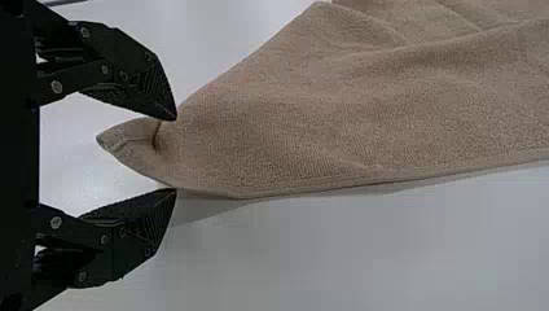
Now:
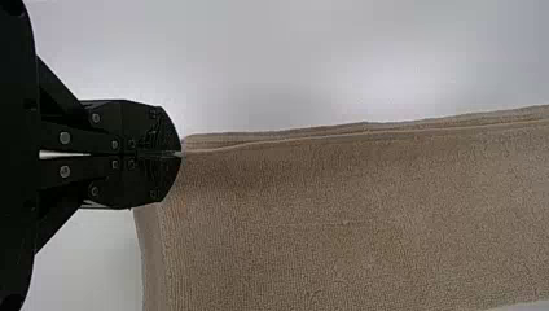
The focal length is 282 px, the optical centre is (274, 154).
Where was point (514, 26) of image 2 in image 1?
out of view
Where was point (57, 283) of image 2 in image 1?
[70, 145]
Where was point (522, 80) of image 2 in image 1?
out of view
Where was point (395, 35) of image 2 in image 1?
out of view
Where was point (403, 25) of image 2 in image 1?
out of view
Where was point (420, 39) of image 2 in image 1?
out of view
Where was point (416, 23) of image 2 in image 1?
out of view
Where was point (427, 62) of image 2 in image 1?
out of view
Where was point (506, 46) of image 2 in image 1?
out of view
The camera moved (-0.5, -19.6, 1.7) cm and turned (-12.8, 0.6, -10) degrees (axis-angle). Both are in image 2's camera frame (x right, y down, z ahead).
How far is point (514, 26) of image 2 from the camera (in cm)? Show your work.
Same point in image 1: out of view, so can't triangulate
Depth by eye ≈ 37.4 cm
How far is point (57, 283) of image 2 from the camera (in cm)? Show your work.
Same point in image 1: (70, 145)
Lens distortion: small
Without the rotation = (70, 145) rotated by (12.8, -0.6, 10) degrees = (66, 42)
Shift in y = 42 - 283 = -241 px
Pixels from centre = 42 - 154 = -112 px
Depth = (focal length · move down - pixels from centre · move ahead) / shift = (282 · (-19.6) - (-112) · 1.7) / (-241) = (-5527.2 - (-190.4)) / (-241) = -5336.8 / (-241) = 22.1 cm
